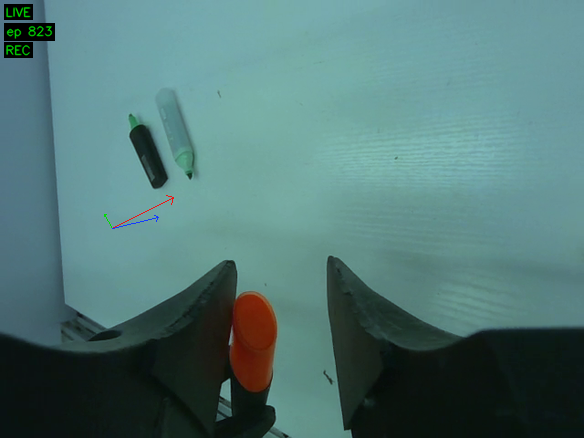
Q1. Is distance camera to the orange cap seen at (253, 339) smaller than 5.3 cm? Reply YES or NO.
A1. NO

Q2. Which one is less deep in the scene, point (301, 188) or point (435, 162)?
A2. point (435, 162)

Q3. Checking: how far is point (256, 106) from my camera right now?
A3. 30.9 cm

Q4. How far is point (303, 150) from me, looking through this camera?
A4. 28.1 cm

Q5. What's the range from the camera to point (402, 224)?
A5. 23.5 cm

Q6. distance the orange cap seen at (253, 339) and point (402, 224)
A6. 14.1 cm

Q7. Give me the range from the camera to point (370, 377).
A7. 7.2 cm

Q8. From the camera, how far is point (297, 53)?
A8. 27.7 cm

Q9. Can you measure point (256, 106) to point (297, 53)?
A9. 5.6 cm

